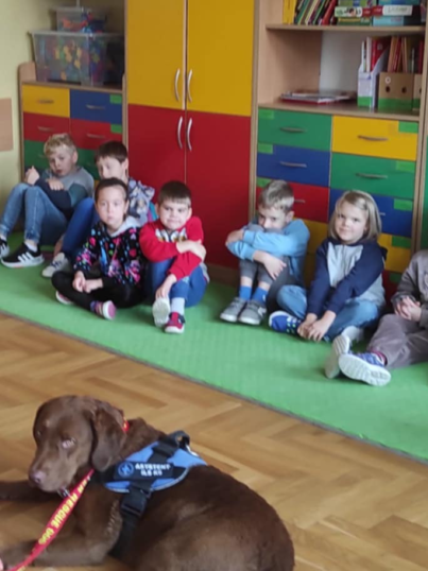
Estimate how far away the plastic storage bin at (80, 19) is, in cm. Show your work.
Endpoints: (51, 19), (105, 19)
Real size ≈ 30.4 cm
Size in pixels = 105 − 51 = 54 px
Focal length ≈ 1040 px
Depth = focal length × real size ÷ size in pixels = 1040 × 30.4 ÷ 54 = 585.5 cm
